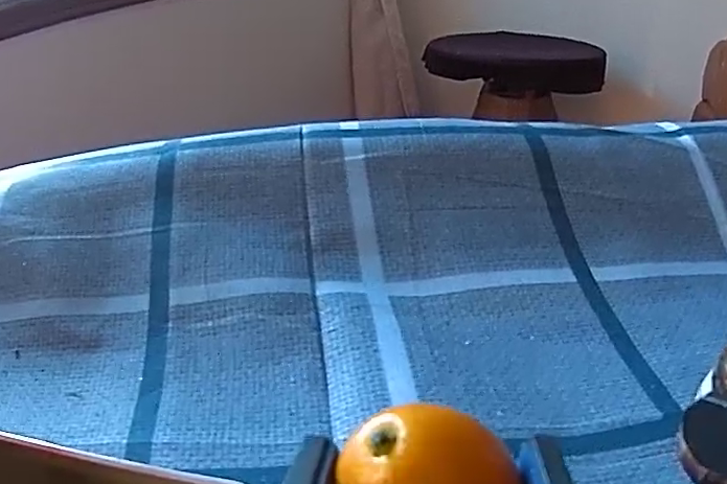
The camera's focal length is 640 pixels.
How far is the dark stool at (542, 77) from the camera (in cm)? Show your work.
Physical size ≈ 56.3 cm
Opposite edges: (428, 72), (605, 81)
Size in the image = √((605 - 428)² + (81 - 72)²) = 177 px
Depth = focal length · physical size / size in the image = 640 · 56.3 / 177 = 203.6 cm
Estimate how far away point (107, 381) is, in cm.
24.7
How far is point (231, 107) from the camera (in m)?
1.68
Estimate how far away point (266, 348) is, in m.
0.26
